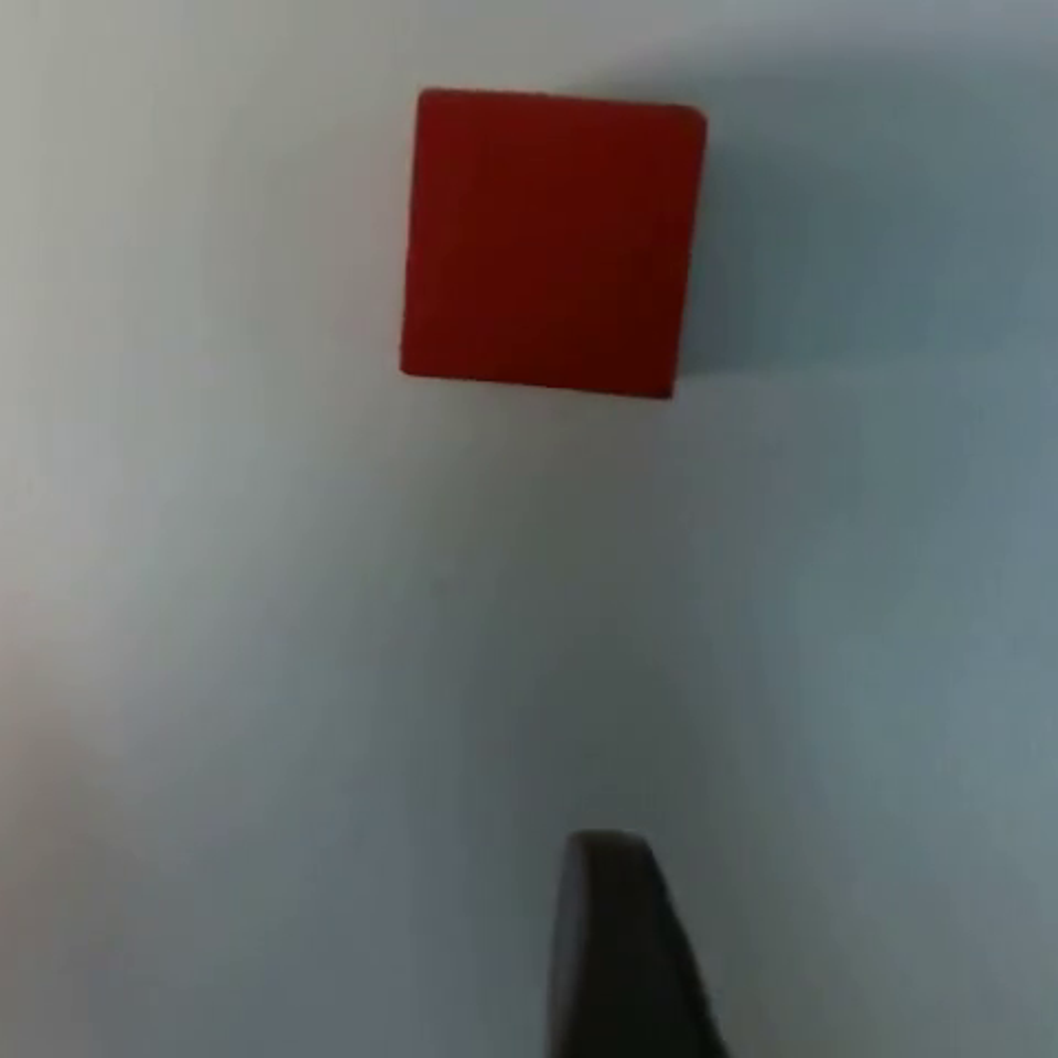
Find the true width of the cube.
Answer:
Approx. 4.9 centimeters.
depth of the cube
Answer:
Approx. 23.2 centimeters.
